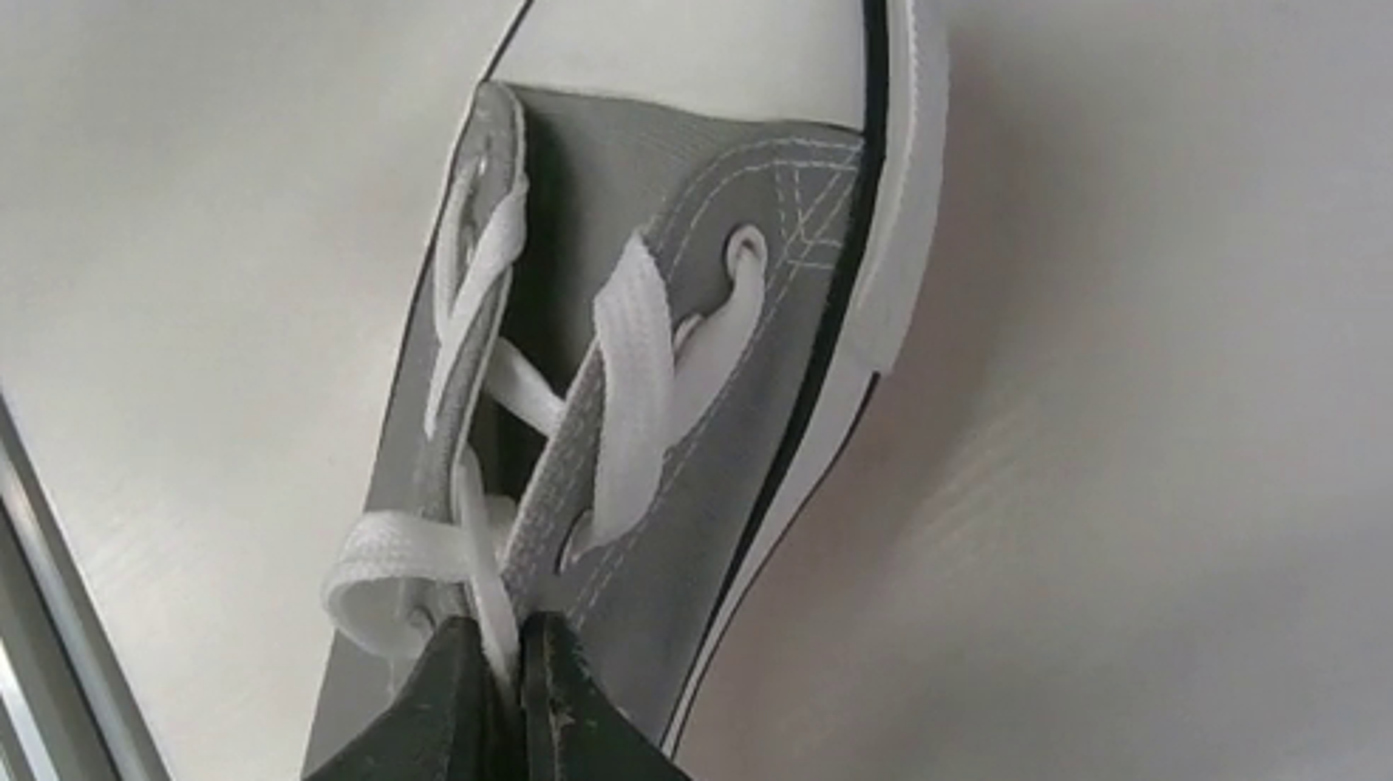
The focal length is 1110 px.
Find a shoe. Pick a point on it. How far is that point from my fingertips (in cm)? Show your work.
Where the fingertips would meet: pixel (509, 644), depth ≈ 14.9 cm
Shoe: pixel (666, 298), depth ≈ 15.3 cm
Forward = object depth - fingertip depth = 15.3 - 14.9 = 0.4 cm
Right of the fingertips ≈ 2.2 cm
Down from the fingertips ≈ -4.7 cm
Distance = √(forward² + right² + down²) = √(0.4² + 2.2² + (-4.7)²) = 5.2 cm
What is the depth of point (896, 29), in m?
0.165
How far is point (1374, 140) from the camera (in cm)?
20.2
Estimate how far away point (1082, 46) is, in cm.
22.4
